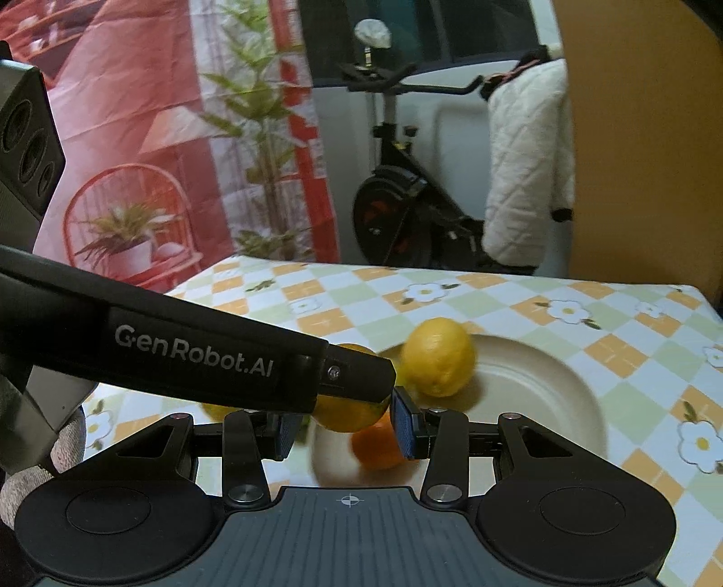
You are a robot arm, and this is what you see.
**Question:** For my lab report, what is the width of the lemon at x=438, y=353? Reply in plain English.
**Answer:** 5.2 centimeters wide.

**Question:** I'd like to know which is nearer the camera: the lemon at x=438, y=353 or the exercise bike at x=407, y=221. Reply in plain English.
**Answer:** I'd say the lemon.

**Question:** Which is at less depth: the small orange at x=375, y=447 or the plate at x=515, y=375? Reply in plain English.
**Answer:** The small orange, I think.

